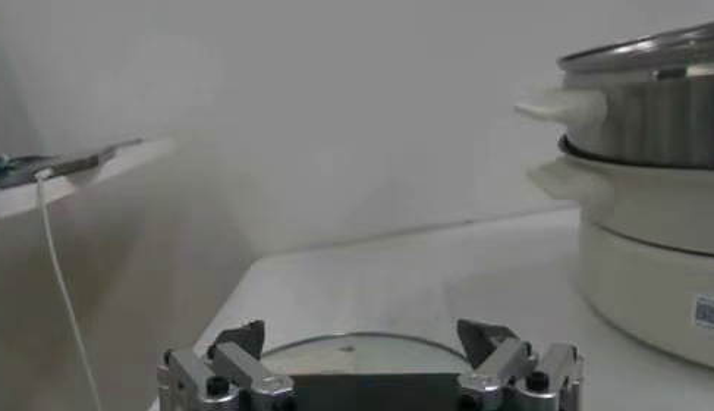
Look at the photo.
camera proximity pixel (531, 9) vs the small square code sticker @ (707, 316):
small square code sticker @ (707, 316)
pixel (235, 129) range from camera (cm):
72
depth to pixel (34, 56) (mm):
716
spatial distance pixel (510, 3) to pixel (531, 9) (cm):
3
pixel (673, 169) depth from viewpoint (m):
0.30
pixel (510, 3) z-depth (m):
0.64
